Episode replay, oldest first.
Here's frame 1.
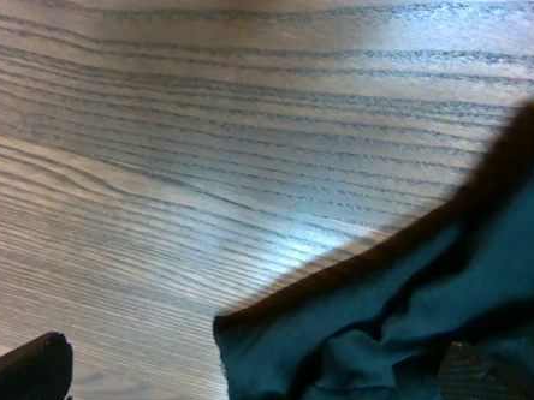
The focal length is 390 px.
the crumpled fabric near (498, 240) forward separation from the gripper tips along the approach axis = 7 cm
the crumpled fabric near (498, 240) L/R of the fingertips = right
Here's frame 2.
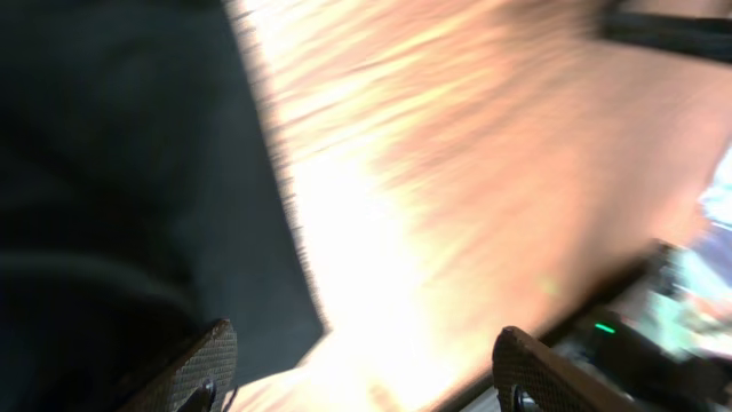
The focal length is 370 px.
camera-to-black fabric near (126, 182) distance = 18 cm
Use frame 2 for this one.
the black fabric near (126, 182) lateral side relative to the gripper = left
